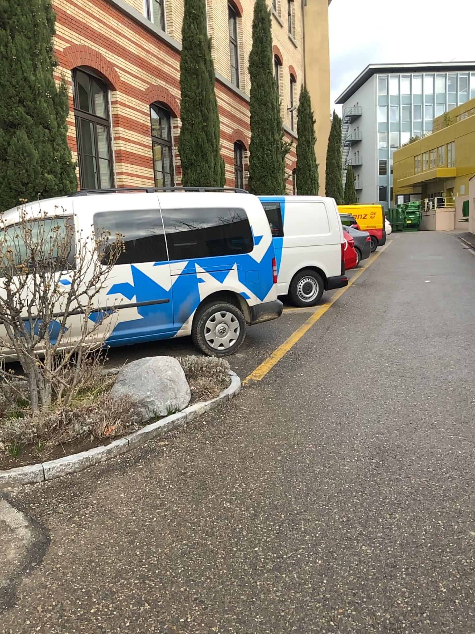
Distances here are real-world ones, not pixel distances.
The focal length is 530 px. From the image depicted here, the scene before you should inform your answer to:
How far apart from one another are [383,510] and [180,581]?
114 centimetres

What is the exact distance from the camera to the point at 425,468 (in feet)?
10.4

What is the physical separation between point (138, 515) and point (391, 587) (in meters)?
1.31

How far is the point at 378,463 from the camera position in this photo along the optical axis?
129 inches

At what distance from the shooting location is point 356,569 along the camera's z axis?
232cm

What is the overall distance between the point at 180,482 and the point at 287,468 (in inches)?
26.1

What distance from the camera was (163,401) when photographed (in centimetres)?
396

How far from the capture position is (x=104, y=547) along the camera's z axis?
2.52 m

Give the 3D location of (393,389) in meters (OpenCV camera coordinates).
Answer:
(1.32, 0.66, 4.42)

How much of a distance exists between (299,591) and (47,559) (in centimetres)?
117

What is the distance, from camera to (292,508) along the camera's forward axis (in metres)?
2.82

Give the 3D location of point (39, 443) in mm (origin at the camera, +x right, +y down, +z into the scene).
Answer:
(-1272, 860, 3402)

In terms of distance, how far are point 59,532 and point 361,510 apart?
1558 millimetres

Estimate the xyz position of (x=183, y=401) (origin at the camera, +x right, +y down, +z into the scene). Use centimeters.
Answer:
(-41, 70, 407)

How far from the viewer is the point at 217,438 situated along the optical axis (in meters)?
3.74

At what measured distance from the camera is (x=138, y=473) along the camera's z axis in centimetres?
326

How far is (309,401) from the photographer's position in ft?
14.2
